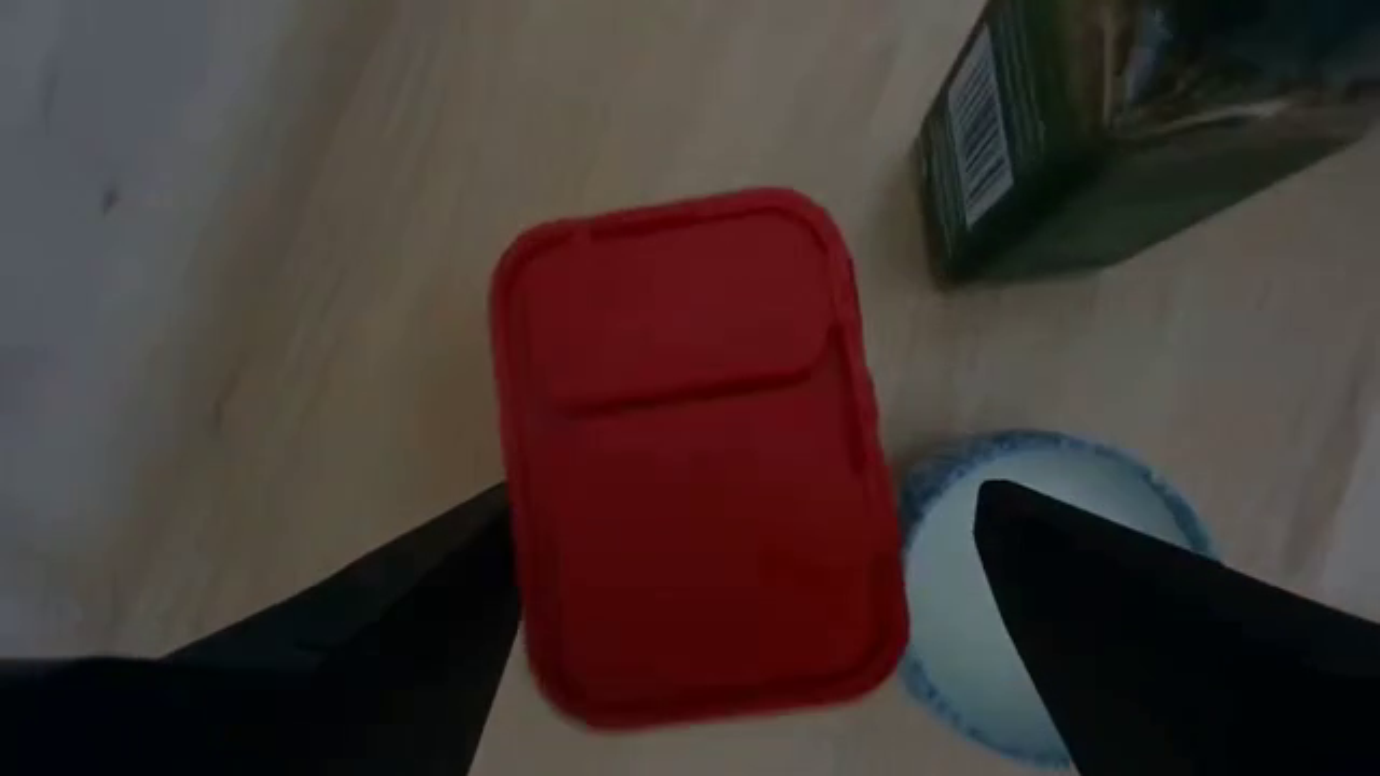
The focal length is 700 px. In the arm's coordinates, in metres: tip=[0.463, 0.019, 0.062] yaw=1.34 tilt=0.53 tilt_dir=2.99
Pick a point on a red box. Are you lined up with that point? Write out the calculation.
Red box: at (691, 442)
Going straight down, the gripper lands at: (759, 515)
Gap right in the picture: about -0.009 m
Gap up in the picture: about 0.008 m
Picture right, in the arm's axes = (cos(yaw), sin(yaw)) = (cos(1.34), sin(1.34)) = (0.229, 0.973)
Picture up, in the arm's axes = (-sin(yaw), cos(yaw)) = (-0.973, 0.229)
Move = gap right * picture right + gap up * picture up = -0.009 * (0.229, 0.973) + 0.008 * (-0.973, 0.229) = (-0.010, -0.007) m
Goal = tip + move = (0.463, 0.019) + (-0.010, -0.007) = (0.453, 0.012) m
Distance to move = sqrt((-0.010)^2 + (-0.007)^2) = 0.012 m
Lined up (within 0.02 m)? 0.012 < 0.02, so yes
